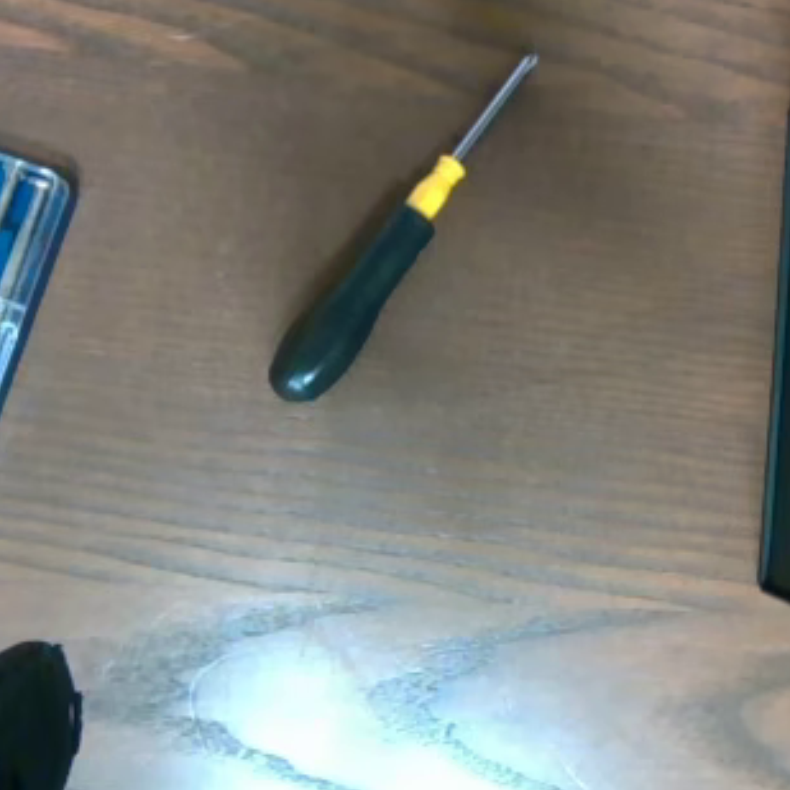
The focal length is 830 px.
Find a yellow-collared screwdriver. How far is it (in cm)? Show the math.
Position in the image: (328, 336)
Edges: (282, 397), (535, 60)
Span in pixels = √((535 − 282)² + (397 − 60)²) = 421 px
Real span ≈ 15.2 cm
Depth = focal length × real span ÷ span in pixels = 830 × 15.2 ÷ 421 = 30.0 cm
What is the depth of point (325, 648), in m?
0.286
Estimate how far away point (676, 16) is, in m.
0.309
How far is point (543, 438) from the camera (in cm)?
29.8
